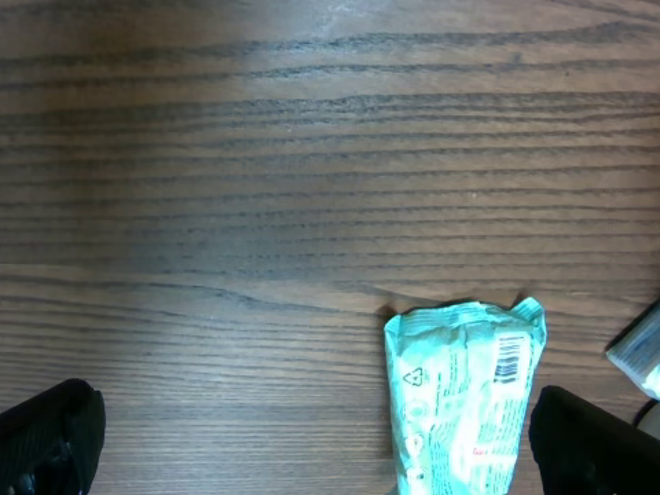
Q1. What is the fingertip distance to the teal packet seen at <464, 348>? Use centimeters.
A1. 12.7

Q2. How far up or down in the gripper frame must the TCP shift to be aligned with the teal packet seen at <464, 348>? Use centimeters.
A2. down by 5.6

